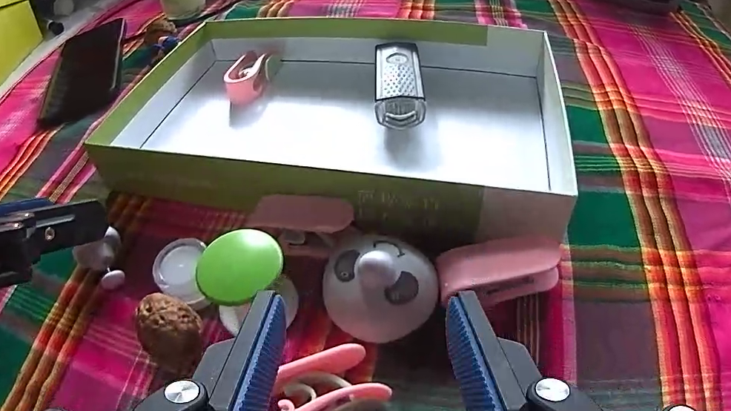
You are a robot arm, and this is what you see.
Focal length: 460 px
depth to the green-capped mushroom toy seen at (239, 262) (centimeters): 16.1
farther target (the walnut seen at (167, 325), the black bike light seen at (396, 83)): black bike light
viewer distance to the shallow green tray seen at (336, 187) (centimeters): 18.5
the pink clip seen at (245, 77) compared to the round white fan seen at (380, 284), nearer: round white fan
